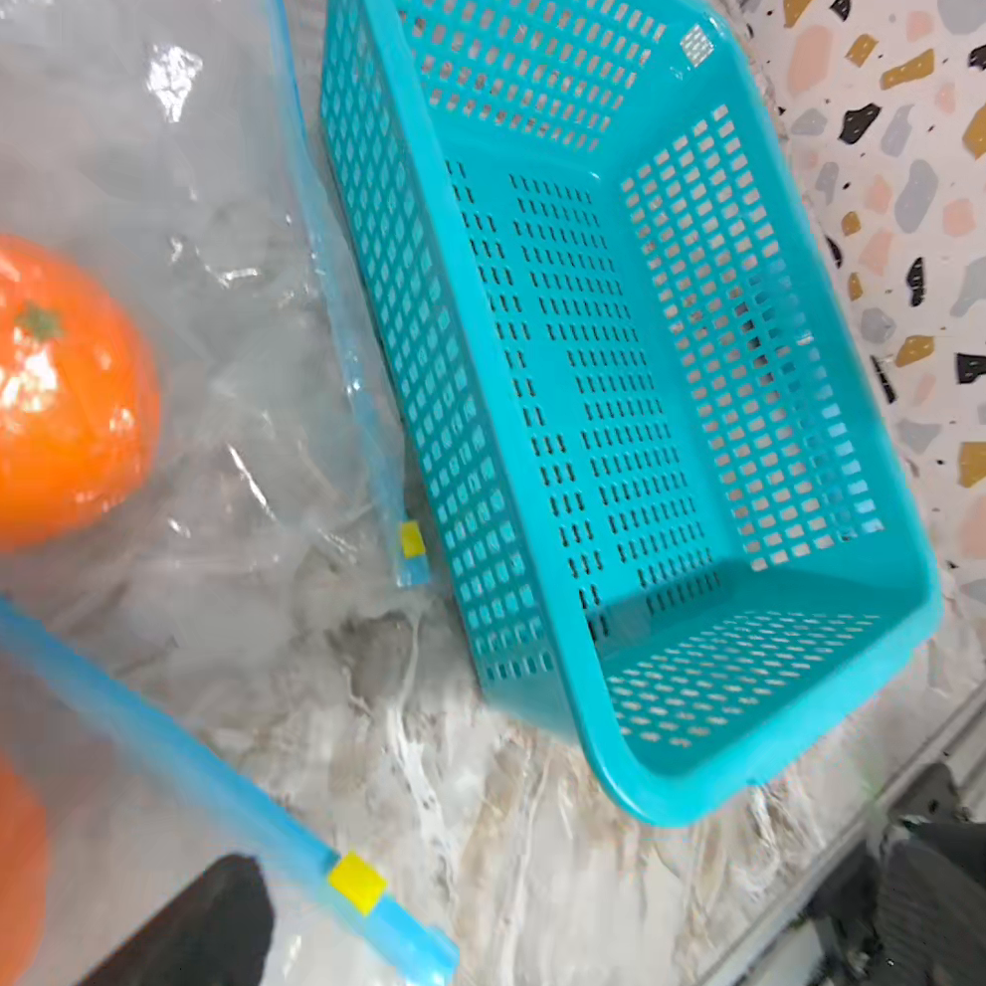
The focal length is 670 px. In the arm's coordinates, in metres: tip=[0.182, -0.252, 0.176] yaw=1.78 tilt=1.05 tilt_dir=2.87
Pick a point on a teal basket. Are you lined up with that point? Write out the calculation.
Teal basket: at (690, 557)
Where the gripper would land if lowered straight down: (253, 850)
Offset right in the image ≈ 0.218 m
Offset up in the image ≈ 0.139 m
Image right, in the arm's axes = (cos(yaw), sin(yaw)) = (cos(1.78), sin(1.78)) = (-0.208, 0.978)
Image up, in the arm's axes = (-sin(yaw), cos(yaw)) = (-0.978, -0.208)
Move = offset right × image right + offset up × image up = 0.218 × (-0.208, 0.978) + 0.139 × (-0.978, -0.208) = (-0.181, 0.184) m
Target = tip + move = (0.182, -0.252) + (-0.181, 0.184) = (0.001, -0.068) m
Distance to move = √((-0.181)² + 0.184²) = 0.258 m
Lined up (within 0.02 m)? 0.258 ≥ 0.02, so no
